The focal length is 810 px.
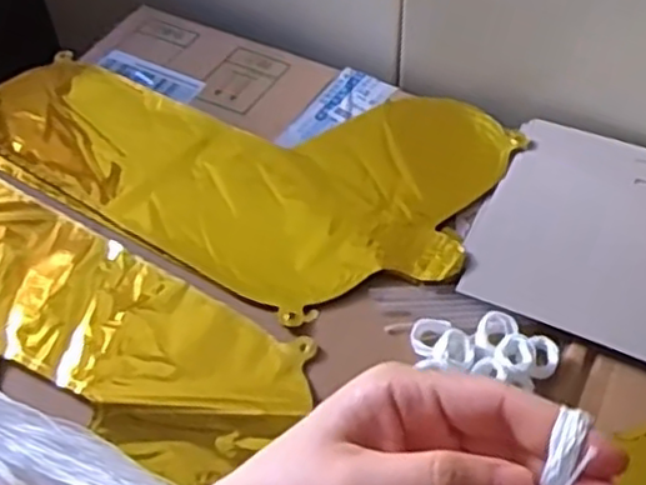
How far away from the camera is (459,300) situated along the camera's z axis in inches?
20.82

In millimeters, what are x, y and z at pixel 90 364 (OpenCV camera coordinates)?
(-144, 76, 507)

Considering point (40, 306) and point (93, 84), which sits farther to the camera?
point (93, 84)

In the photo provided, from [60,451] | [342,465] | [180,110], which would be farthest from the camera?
[180,110]

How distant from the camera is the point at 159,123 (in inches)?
25.62

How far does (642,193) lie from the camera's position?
1.918 ft

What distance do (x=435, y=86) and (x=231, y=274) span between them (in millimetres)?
270

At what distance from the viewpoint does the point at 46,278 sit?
1.815ft

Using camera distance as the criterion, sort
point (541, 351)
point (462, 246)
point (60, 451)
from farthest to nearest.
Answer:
point (462, 246)
point (541, 351)
point (60, 451)

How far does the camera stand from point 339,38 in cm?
116.4

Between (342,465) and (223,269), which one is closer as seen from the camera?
(342,465)

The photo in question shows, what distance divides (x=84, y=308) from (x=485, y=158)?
312 mm

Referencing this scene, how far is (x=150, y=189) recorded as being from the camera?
609mm

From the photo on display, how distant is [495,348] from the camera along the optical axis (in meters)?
0.497

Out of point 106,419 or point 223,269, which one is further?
point 223,269

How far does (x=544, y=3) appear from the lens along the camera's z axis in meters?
0.643

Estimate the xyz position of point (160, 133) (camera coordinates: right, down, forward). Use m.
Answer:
(-0.129, -0.087, 0.646)

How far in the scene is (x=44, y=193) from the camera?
613mm

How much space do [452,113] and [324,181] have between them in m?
0.138

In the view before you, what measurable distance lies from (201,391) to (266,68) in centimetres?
31.7

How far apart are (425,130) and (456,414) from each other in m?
0.423

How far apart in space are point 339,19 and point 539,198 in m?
0.653

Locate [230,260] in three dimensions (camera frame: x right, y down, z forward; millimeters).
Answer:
(-64, 12, 561)
